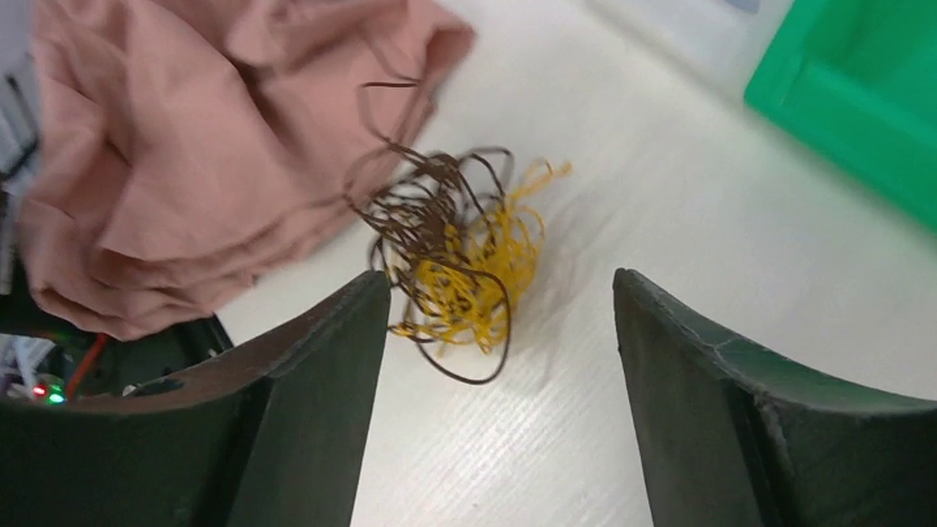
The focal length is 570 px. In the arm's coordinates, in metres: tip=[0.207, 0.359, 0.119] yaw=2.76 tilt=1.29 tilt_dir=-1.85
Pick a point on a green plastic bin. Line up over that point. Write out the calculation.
Green plastic bin: at (907, 76)
Where the gripper would land: (591, 345)
Error right in the image ~ 0.143 m
Error up in the image ~ 0.103 m
Image right, in the arm's axes = (cos(yaw), sin(yaw)) = (cos(2.76), sin(2.76)) = (-0.928, 0.372)
Image up, in the arm's axes = (-sin(yaw), cos(yaw)) = (-0.372, -0.928)
Move = error right * image right + error up * image up = 0.143 * (-0.928, 0.372) + 0.103 * (-0.372, -0.928) = (-0.171, -0.042) m
Goal = tip + move = (0.207, 0.359) + (-0.171, -0.042) = (0.036, 0.317) m
Distance to move = sqrt((-0.171)**2 + (-0.042)**2) = 0.176 m
Lined up to begin with (within 0.02 m)? 0.176 >= 0.02, so no
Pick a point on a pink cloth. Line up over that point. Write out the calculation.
Pink cloth: at (204, 58)
Where the gripper would land: (591, 345)
Error right in the image ~ -0.222 m
Error up in the image ~ 0.181 m
Image right, in the arm's axes = (cos(yaw), sin(yaw)) = (cos(2.76), sin(2.76)) = (-0.928, 0.372)
Image up, in the arm's axes = (-sin(yaw), cos(yaw)) = (-0.372, -0.928)
Move = error right * image right + error up * image up = -0.222 * (-0.928, 0.372) + 0.181 * (-0.372, -0.928) = (0.139, -0.251) m
Goal = tip + move = (0.207, 0.359) + (0.139, -0.251) = (0.346, 0.108) m
Distance to move = sqrt(0.139**2 + (-0.251)**2) = 0.287 m
Lined up to begin with (within 0.02 m)? 0.287 >= 0.02, so no
